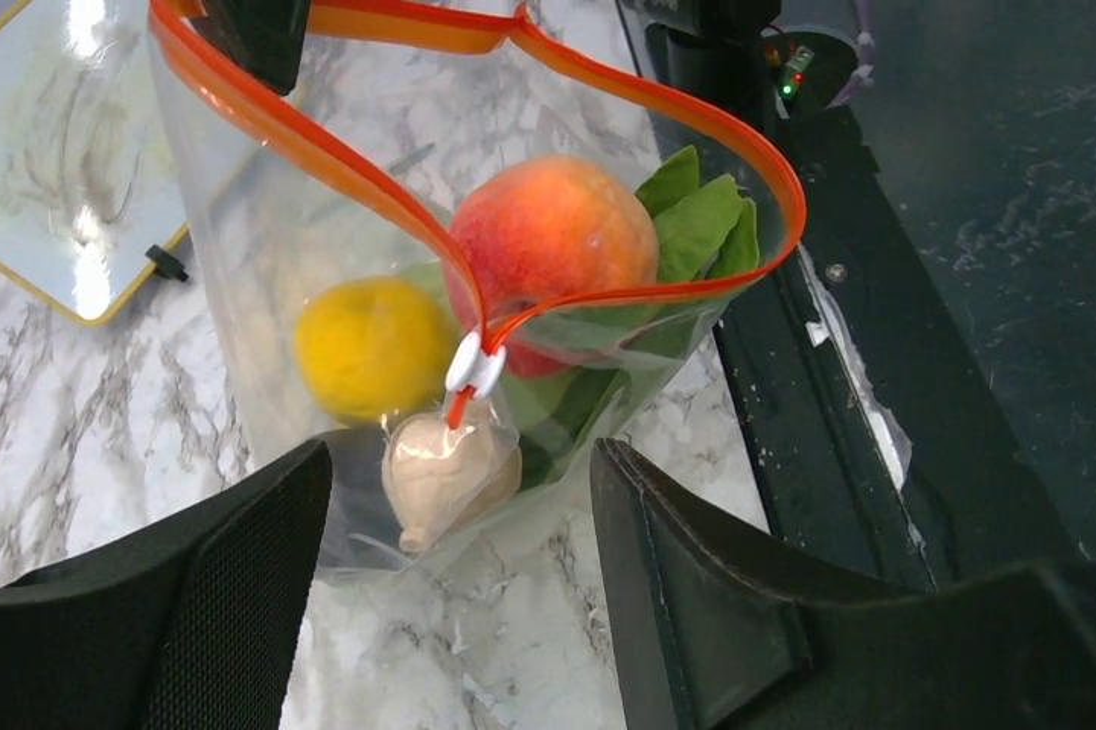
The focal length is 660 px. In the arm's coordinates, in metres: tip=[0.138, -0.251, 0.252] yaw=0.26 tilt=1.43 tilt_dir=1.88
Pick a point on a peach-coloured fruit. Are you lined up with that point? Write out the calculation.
Peach-coloured fruit: at (550, 228)
Spot straight below the gripper: (616, 633)
Gap right in the picture ≈ 0.024 m (measured in the arm's xy plane; from this camera angle, the point appears left of the landing spot)
Gap up in the picture ≈ 0.069 m
Picture right, in the arm's axes = (cos(yaw), sin(yaw)) = (cos(0.26), sin(0.26)) = (0.966, 0.257)
Picture up, in the arm's axes = (-sin(yaw), cos(yaw)) = (-0.257, 0.966)
Move = gap right × picture right + gap up × picture up = 0.024 × (0.966, 0.257) + 0.069 × (-0.257, 0.966) = (0.005, 0.073) m
Target = tip + move = (0.138, -0.251) + (0.005, 0.073) = (0.143, -0.178) m
Distance to move = √(0.005² + 0.073²) = 0.073 m
Lined up (within 0.02 m)? 0.073 ≥ 0.02, so no
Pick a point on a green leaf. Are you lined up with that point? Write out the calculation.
Green leaf: at (676, 178)
Spot straight below the gripper: (616, 633)
Gap right in the picture ≈ 0.062 m
Gap up in the picture ≈ 0.117 m
Picture right, in the arm's axes = (cos(yaw), sin(yaw)) = (cos(0.26), sin(0.26)) = (0.966, 0.257)
Picture up, in the arm's axes = (-sin(yaw), cos(yaw)) = (-0.257, 0.966)
Move = gap right × picture right + gap up × picture up = 0.062 × (0.966, 0.257) + 0.117 × (-0.257, 0.966) = (0.030, 0.129) m
Target = tip + move = (0.138, -0.251) + (0.030, 0.129) = (0.168, -0.122) m
Distance to move = √(0.030² + 0.129²) = 0.132 m
Lined up (within 0.02 m)? 0.132 ≥ 0.02, so no
